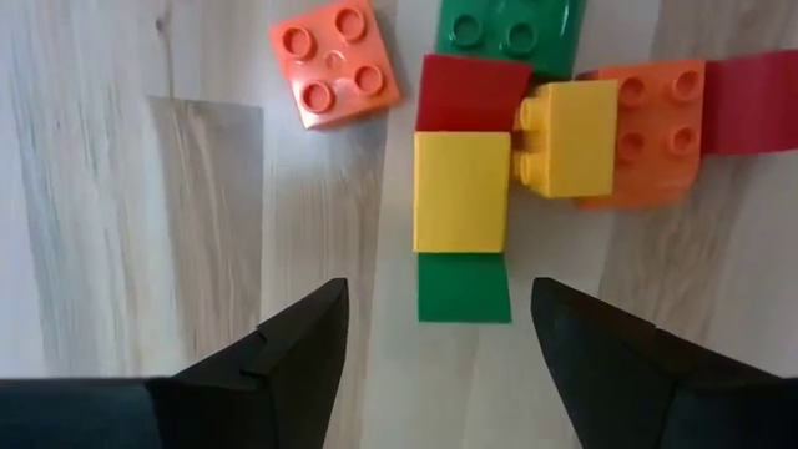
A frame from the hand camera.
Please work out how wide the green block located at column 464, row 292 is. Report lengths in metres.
0.030 metres
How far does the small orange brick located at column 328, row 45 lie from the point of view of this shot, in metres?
Around 0.118 metres.
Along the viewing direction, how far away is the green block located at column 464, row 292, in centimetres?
13.2 centimetres.
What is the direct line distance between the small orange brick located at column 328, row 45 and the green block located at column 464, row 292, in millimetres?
Around 87 millimetres, point to point.
